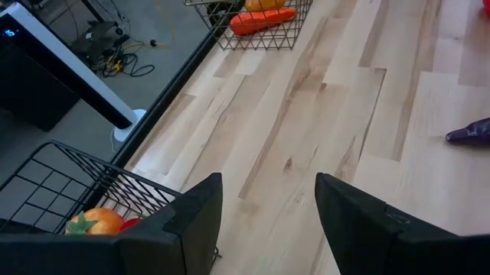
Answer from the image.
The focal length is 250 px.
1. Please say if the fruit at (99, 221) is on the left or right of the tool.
left
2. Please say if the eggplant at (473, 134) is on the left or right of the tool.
right
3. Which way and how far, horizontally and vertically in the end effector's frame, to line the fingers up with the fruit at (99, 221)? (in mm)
197 to the left; 149 down
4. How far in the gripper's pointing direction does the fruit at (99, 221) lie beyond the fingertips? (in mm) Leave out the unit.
159
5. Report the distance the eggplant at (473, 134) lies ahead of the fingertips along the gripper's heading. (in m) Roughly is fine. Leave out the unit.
0.16
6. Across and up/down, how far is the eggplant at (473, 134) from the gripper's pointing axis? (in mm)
237 to the right; 31 down
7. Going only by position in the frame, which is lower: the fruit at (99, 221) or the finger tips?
the fruit at (99, 221)
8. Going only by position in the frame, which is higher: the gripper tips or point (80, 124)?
point (80, 124)
